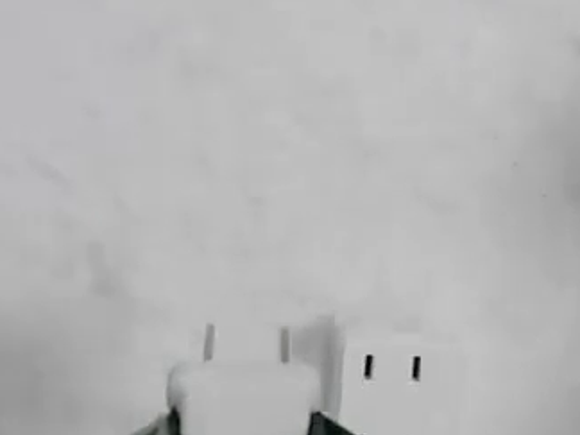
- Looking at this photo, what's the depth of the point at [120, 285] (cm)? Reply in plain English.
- The point at [120, 285] sits 22.5 cm from the camera.
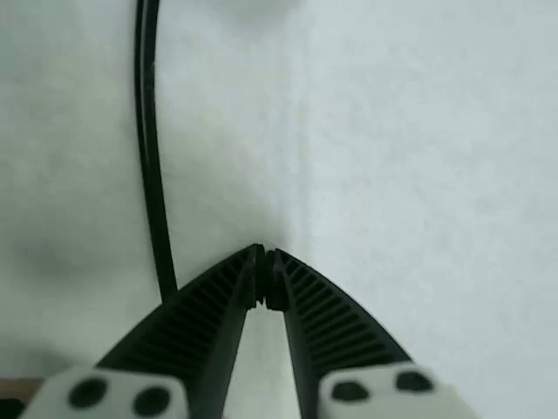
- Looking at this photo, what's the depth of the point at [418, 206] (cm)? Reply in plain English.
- The point at [418, 206] sits 12.2 cm from the camera.
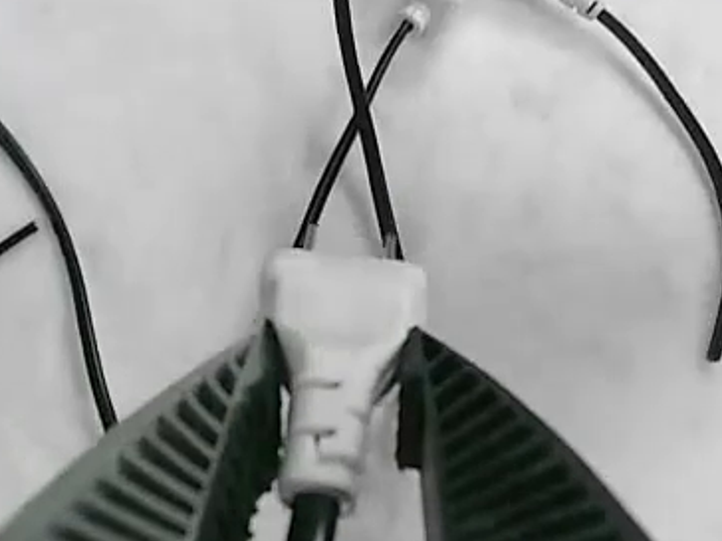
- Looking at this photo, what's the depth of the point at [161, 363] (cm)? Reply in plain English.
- The point at [161, 363] sits 26.8 cm from the camera.
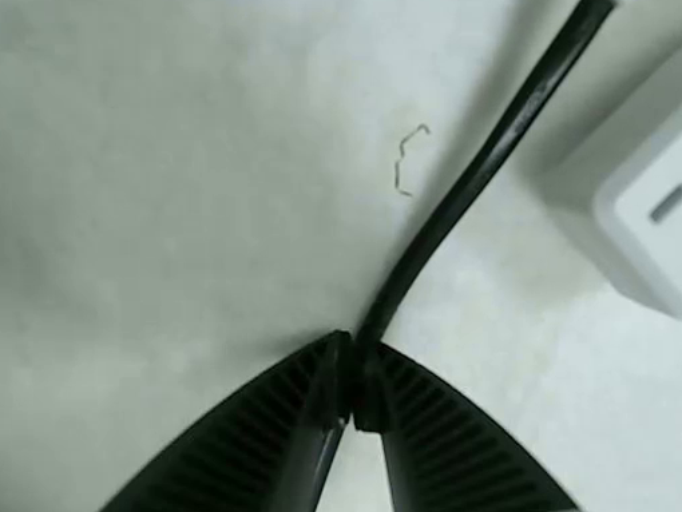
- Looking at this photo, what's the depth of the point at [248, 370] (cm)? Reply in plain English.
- The point at [248, 370] sits 12.4 cm from the camera.
